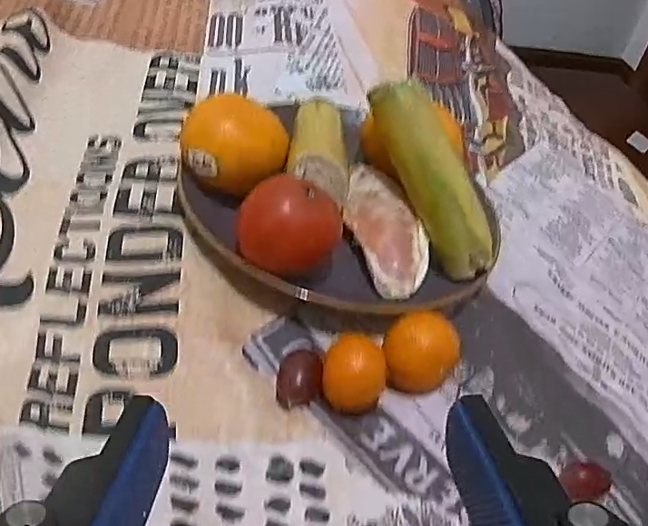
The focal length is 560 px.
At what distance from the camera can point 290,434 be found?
23.5 centimetres

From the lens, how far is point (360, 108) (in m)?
0.415

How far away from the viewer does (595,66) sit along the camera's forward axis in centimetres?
199.9

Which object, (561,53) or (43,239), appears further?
(561,53)

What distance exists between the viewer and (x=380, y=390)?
240 millimetres

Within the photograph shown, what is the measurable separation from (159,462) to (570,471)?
0.215 m

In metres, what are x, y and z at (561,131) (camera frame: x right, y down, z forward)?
(0.210, -0.116, 0.453)

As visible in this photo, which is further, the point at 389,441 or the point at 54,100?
the point at 54,100

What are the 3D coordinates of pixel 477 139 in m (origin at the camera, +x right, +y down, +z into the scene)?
(0.122, -0.098, 0.425)

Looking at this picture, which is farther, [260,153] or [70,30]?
[70,30]

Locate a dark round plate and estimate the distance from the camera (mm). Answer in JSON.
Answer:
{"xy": [286, 285], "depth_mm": 260}

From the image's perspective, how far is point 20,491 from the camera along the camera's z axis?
18.5cm

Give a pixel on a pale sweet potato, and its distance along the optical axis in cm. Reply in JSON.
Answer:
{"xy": [386, 246], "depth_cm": 29.3}

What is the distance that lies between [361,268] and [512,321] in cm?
9.4

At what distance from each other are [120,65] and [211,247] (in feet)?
0.699

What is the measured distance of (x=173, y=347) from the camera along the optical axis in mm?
252

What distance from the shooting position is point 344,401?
0.779 feet

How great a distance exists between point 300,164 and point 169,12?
0.289m

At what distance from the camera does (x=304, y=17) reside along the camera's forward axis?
0.486 meters

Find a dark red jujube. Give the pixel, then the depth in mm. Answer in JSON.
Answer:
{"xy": [299, 377], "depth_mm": 246}

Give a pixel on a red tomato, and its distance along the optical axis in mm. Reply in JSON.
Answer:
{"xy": [289, 223], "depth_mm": 250}
